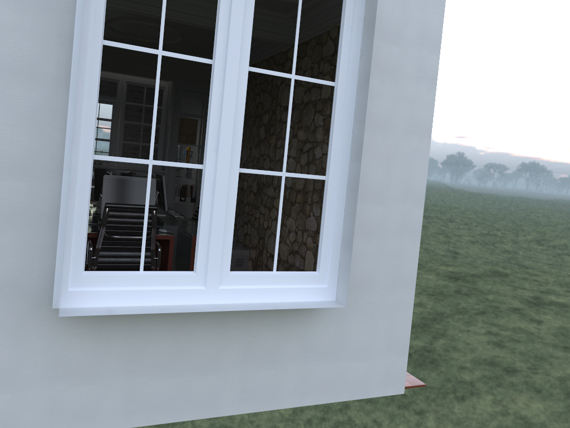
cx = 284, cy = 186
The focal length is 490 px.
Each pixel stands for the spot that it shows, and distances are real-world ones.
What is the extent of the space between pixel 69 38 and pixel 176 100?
5742mm

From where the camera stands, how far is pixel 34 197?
2360mm

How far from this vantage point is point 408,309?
333cm

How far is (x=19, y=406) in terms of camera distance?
2.40 m

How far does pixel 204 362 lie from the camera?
2.77 m

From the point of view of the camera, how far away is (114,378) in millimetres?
2573

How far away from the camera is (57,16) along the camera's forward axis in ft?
7.69

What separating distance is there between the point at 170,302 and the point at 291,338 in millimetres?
840

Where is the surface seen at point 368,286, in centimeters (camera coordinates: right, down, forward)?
(54, 64, 318)

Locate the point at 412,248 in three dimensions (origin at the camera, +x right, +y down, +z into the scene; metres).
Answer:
(0.86, 0.42, 3.31)

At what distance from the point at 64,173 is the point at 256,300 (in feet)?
3.90

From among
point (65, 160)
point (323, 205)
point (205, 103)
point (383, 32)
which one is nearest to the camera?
point (65, 160)

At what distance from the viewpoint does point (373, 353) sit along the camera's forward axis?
324 cm

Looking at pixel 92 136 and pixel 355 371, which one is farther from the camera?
pixel 355 371

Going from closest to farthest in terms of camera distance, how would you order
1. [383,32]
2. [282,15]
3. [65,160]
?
[65,160], [383,32], [282,15]

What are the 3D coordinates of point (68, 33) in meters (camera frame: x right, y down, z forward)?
(-1.04, -0.74, 2.37)

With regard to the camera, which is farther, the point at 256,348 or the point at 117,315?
the point at 256,348

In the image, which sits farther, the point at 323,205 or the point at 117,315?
the point at 323,205

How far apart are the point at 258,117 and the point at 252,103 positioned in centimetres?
32

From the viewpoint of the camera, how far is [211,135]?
8.42ft

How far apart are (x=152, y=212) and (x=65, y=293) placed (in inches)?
72.6

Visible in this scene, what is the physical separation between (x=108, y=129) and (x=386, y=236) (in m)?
6.04

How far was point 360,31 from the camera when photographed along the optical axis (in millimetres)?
2869
